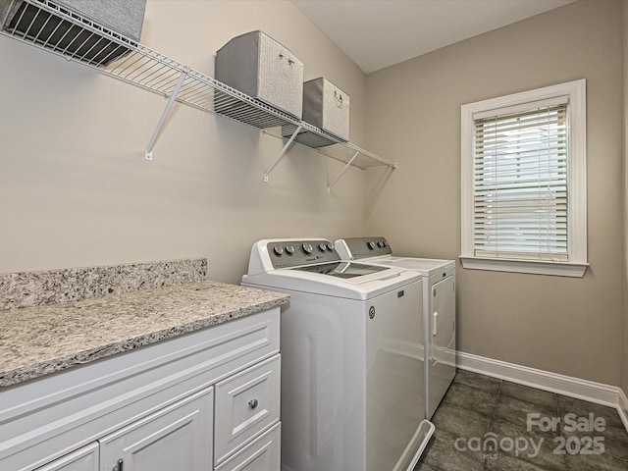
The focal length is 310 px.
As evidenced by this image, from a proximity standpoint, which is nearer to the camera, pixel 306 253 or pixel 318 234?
pixel 306 253

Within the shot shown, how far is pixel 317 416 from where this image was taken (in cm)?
135

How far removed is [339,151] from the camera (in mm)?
2391

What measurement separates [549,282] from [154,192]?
259 cm

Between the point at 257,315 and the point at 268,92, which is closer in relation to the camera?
the point at 257,315

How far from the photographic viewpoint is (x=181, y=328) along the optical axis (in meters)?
0.82

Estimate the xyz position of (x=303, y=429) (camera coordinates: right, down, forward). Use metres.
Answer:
(-0.05, 0.88, 1.40)

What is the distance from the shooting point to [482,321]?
2.48 m

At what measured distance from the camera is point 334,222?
8.48 feet

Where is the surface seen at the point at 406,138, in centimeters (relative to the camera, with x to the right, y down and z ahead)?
(84, -88, 282)

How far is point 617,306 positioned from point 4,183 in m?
3.18

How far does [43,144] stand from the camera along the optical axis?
105 centimetres

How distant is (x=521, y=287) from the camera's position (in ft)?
7.62

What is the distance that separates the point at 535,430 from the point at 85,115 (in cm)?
273

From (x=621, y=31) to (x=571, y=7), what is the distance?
37 cm

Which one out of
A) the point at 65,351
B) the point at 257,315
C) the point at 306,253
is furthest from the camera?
the point at 306,253

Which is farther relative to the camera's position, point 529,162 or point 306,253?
point 529,162

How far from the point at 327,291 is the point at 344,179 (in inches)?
62.6

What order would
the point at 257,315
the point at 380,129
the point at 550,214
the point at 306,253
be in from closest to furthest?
1. the point at 257,315
2. the point at 306,253
3. the point at 550,214
4. the point at 380,129

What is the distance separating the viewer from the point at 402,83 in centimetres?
286

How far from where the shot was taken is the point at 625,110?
1.89m

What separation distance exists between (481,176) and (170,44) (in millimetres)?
2305

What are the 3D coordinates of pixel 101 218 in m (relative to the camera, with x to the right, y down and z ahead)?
(-0.82, -0.07, 1.20)
